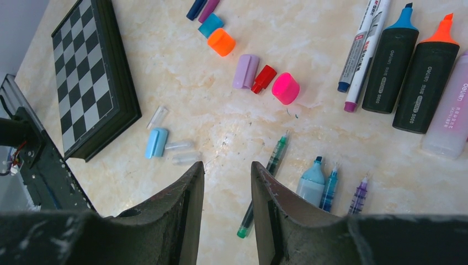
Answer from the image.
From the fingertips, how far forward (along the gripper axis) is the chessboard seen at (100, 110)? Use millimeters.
190 mm
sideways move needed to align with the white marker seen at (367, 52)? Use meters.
0.129 m right
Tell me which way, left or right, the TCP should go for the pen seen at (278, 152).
right
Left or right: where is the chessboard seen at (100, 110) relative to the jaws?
left
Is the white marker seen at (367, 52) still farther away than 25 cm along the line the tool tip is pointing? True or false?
false
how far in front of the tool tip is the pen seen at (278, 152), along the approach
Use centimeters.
6.7 cm
